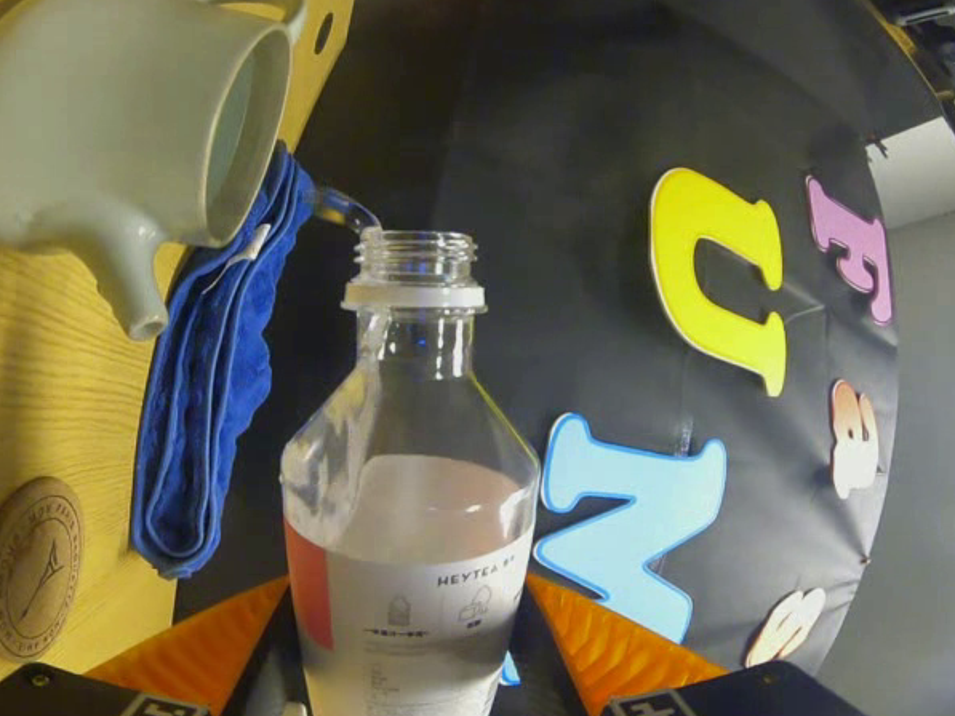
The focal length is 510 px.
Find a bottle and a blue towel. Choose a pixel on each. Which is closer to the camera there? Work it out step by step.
Bottle: at (410, 477), depth ≈ 9.4 cm
Blue towel: at (211, 361), depth ≈ 26.4 cm
Comparison: 9.4 < 26.4
Closer: bottle
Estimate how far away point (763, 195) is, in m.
0.630
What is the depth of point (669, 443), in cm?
56.0
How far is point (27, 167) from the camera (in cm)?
6.6
